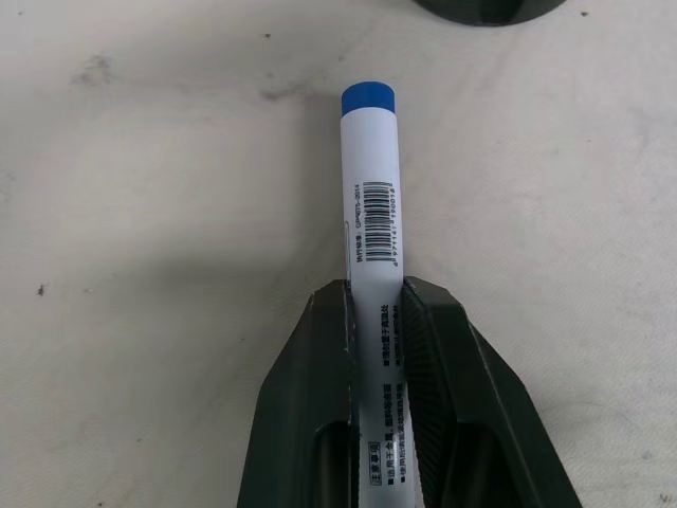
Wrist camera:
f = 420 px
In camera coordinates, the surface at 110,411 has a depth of 95 millimetres.
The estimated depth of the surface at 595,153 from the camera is 110 millimetres.
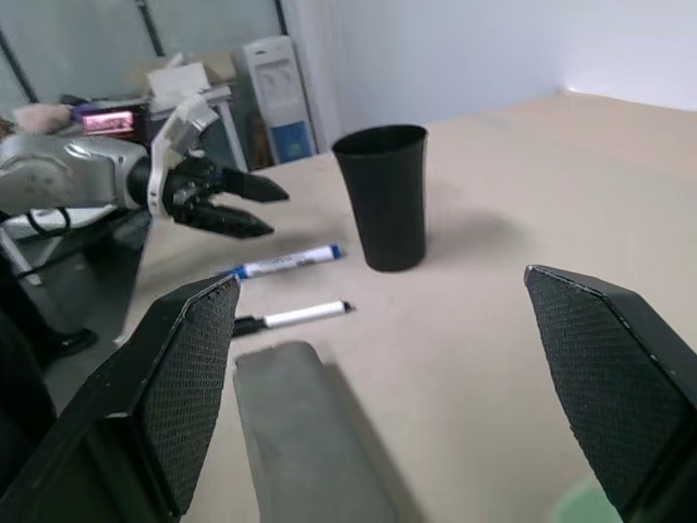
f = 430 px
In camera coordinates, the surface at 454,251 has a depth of 387 millimetres.
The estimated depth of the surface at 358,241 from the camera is 438 millimetres.
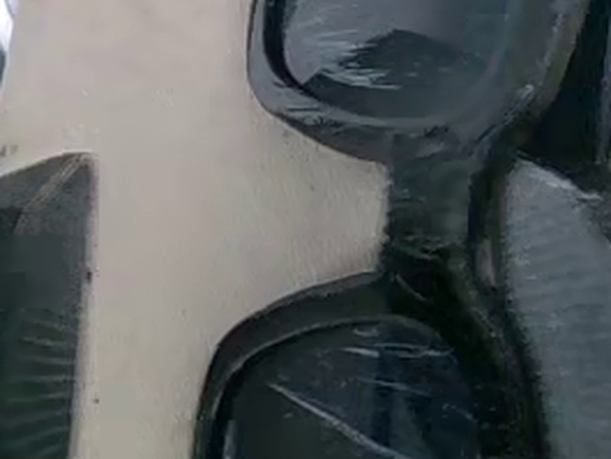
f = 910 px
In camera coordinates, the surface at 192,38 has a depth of 132 millimetres.
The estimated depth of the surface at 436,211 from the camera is 102 millimetres.
